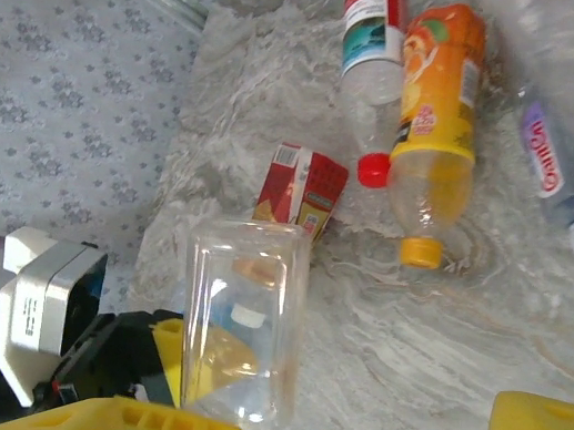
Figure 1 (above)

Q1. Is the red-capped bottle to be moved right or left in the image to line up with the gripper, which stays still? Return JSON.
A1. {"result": "left"}

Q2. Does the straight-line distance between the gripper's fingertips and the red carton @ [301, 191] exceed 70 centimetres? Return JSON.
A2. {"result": false}

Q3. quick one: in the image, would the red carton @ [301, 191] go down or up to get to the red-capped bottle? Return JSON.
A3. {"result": "up"}

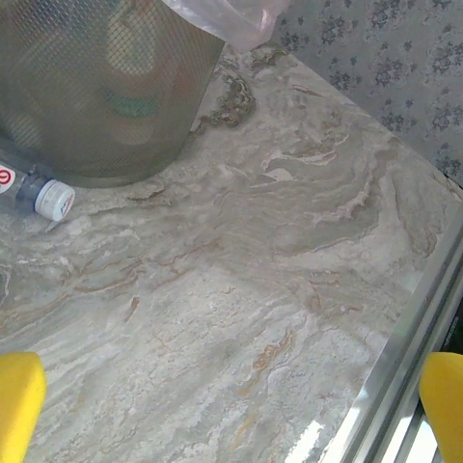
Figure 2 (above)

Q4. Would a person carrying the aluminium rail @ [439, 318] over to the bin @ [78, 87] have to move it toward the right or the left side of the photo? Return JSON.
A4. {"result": "left"}

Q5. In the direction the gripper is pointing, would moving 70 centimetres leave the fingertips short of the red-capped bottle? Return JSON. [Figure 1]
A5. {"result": false}

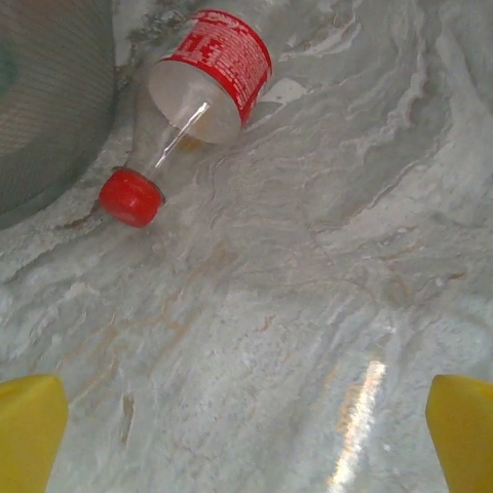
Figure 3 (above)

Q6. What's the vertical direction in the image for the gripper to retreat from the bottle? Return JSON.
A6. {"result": "down"}

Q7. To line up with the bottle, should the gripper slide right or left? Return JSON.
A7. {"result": "left"}

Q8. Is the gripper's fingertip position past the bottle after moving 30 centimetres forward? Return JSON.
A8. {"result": true}

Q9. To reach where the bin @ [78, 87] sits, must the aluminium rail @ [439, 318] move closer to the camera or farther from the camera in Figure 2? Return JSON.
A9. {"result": "closer"}

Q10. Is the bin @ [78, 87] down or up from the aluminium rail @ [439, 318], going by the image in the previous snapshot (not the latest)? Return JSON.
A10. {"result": "up"}

